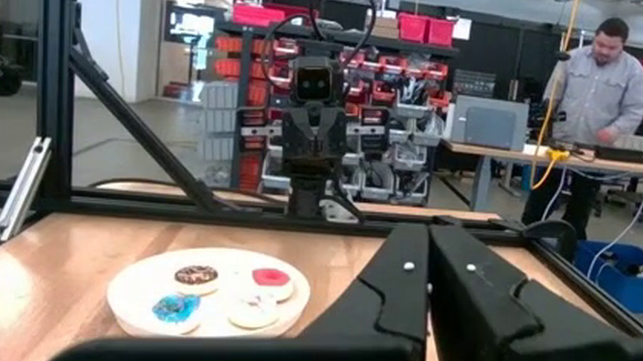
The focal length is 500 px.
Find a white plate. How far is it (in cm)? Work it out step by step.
Pixel: (140, 284)
Opposite edges: (108, 292), (309, 292)
Apparent span = 309 - 108 = 201 px
Real span ≈ 19.3 cm
Distance from the camera = focal length × real span / apparent span = 500 × 19.3 / 201 = 48.0 cm
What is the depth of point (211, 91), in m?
2.610
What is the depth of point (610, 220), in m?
3.591
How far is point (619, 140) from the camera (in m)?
2.577
